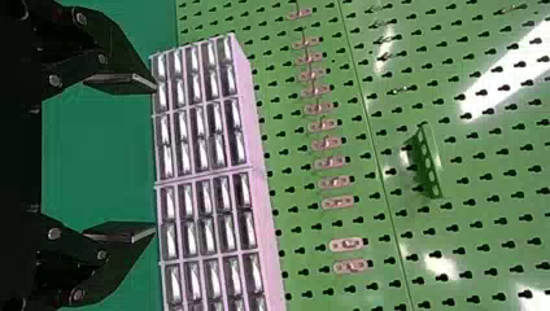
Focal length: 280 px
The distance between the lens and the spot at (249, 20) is 84 cm.
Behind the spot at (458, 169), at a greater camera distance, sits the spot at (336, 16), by 14 cm.
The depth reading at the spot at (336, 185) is 69 cm.
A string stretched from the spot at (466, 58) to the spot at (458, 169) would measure 29 cm.
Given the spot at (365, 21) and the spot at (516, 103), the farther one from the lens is the spot at (365, 21).
